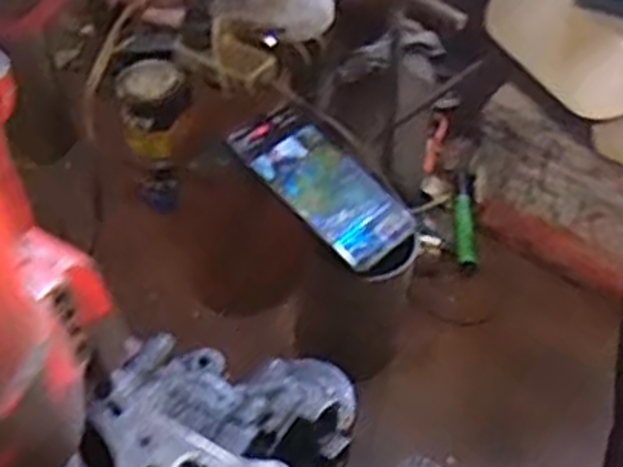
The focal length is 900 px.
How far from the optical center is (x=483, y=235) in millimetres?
951

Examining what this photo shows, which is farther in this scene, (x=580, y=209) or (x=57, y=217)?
(x=57, y=217)

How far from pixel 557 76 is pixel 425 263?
0.233m

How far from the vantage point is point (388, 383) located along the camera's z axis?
33.84 inches

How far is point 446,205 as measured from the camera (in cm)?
98.4

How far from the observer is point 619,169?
2.594 ft

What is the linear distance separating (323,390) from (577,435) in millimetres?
273

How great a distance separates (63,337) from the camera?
0.388 metres

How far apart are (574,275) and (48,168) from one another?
591mm

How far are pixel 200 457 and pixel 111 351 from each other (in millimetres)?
82

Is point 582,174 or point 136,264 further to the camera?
point 136,264

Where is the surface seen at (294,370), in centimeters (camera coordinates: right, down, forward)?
(-1.3, 10.5, 68.6)

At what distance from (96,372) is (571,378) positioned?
50.9cm

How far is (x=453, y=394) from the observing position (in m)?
0.847

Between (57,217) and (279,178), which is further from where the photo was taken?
(57,217)

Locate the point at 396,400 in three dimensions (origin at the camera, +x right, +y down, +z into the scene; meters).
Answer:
(0.081, 0.159, 0.852)

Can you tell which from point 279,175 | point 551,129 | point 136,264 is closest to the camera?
point 279,175

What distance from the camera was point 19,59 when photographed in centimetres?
101.1

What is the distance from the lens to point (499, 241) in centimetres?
94.1

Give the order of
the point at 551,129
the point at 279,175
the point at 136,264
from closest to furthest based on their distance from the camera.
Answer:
1. the point at 279,175
2. the point at 551,129
3. the point at 136,264

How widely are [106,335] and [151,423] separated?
5.5 cm

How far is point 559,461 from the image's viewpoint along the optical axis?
31.66 inches

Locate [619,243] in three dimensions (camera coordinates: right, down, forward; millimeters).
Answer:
(291, 10, 857)
